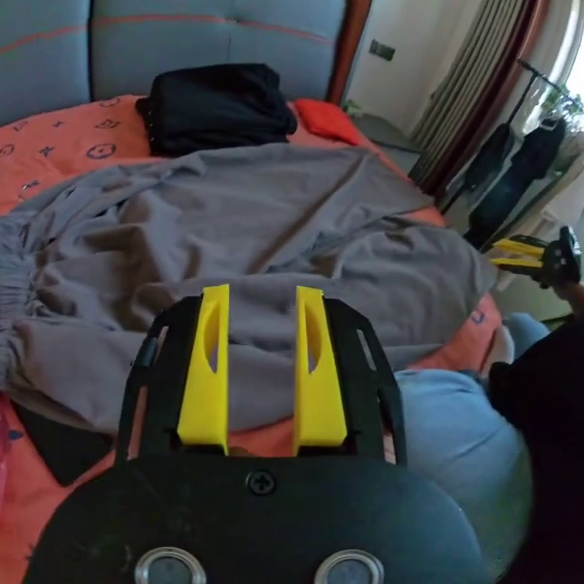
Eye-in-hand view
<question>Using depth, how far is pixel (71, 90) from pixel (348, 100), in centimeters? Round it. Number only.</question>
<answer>131</answer>
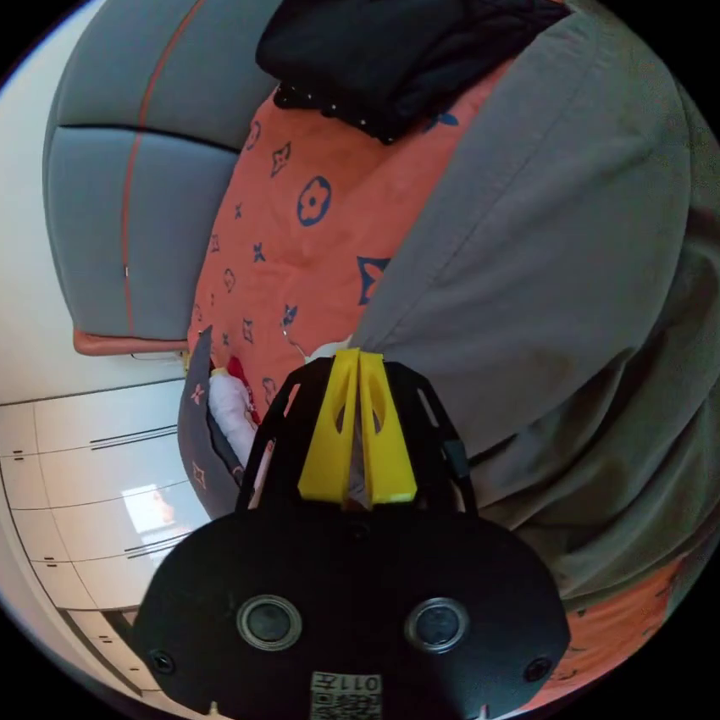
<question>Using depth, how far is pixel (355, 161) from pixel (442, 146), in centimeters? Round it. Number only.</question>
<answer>11</answer>
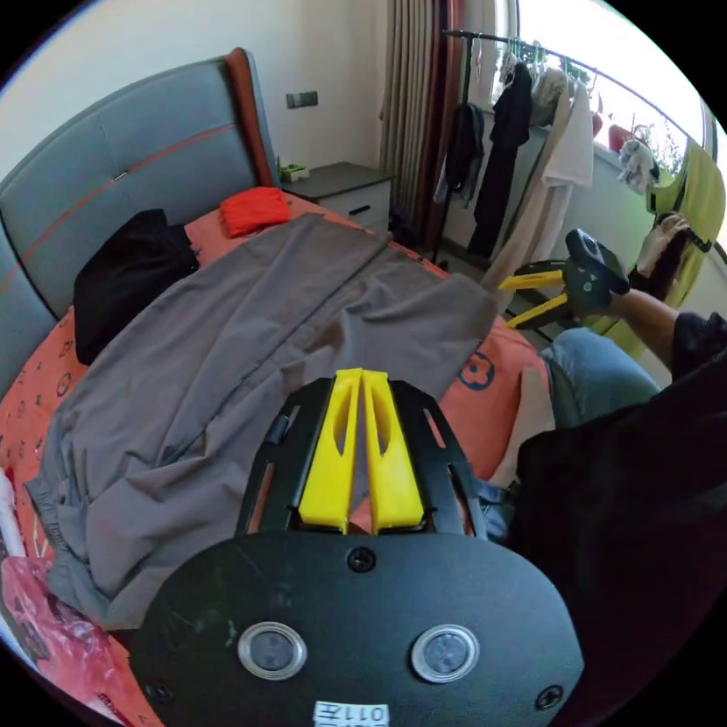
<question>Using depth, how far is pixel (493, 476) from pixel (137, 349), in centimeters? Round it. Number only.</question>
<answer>68</answer>
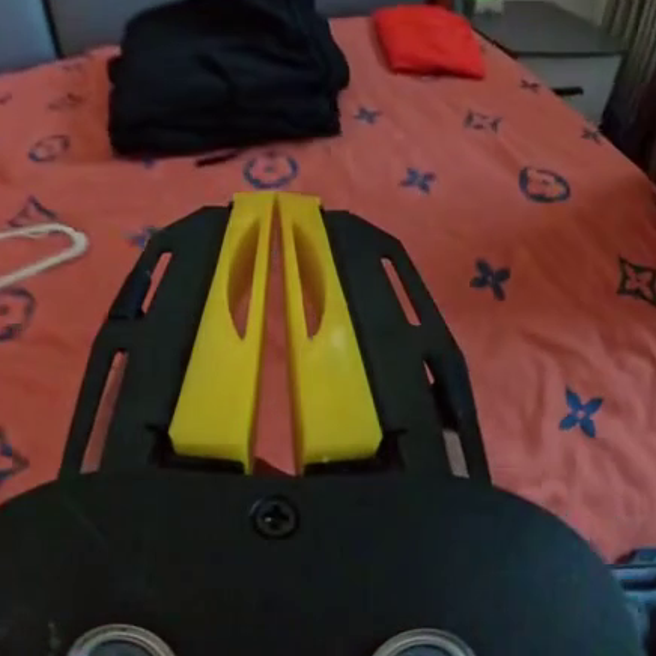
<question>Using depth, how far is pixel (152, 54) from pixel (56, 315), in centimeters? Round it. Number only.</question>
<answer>43</answer>
